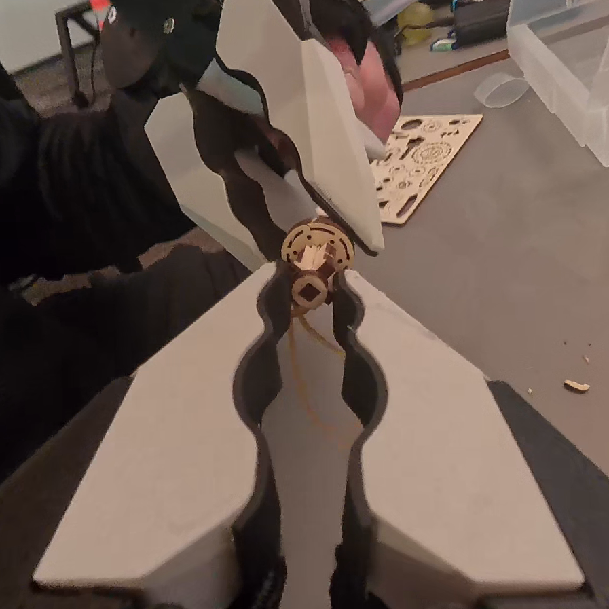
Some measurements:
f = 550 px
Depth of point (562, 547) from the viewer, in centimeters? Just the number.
6.6
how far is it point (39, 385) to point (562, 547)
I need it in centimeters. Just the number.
25.5
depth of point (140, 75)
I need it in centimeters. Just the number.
20.6
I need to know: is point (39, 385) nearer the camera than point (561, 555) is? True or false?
False
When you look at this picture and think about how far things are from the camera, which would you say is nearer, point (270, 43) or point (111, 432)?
point (111, 432)
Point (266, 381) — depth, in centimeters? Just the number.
10.5
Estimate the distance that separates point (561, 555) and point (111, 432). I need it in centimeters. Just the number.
6.4
